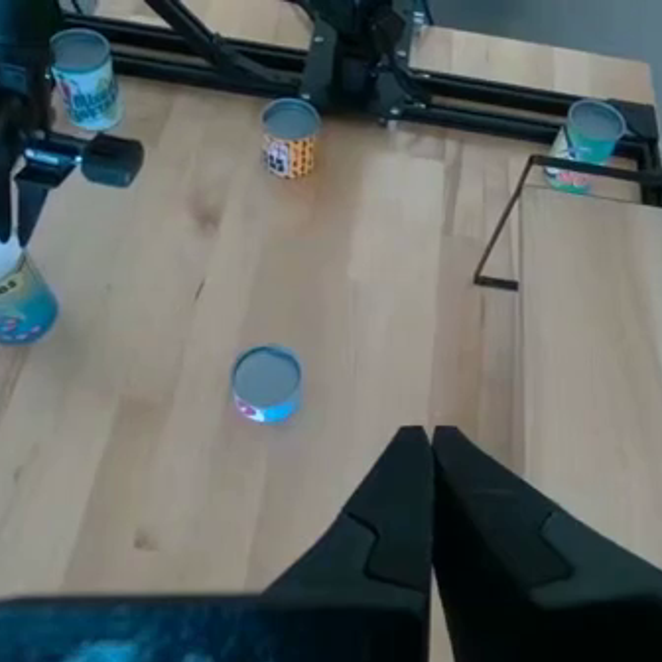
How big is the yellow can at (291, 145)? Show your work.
Real size ≈ 8.4 cm
Opposite edges: (291, 99), (291, 178)
Size in the image = 178 − 99 = 79 px
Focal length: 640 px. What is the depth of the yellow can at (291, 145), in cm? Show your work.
Distance = focal length × real size / size in the image = 640 × 8.4 / 79 = 68.1 cm
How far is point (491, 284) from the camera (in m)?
0.685
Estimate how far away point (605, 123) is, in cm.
70.9
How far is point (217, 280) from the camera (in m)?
0.651
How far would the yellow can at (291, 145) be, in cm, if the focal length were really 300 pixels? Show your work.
Distance = focal length × real size / size in the image = 300 × 8.4 / 79 = 31.9 cm
